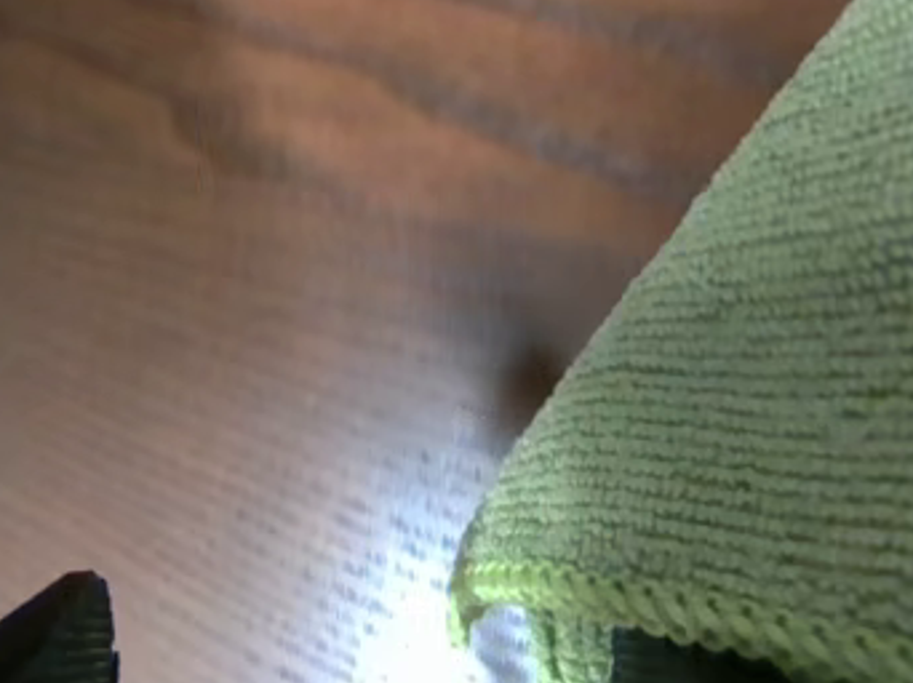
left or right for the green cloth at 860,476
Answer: It's right for the green cloth at 860,476.
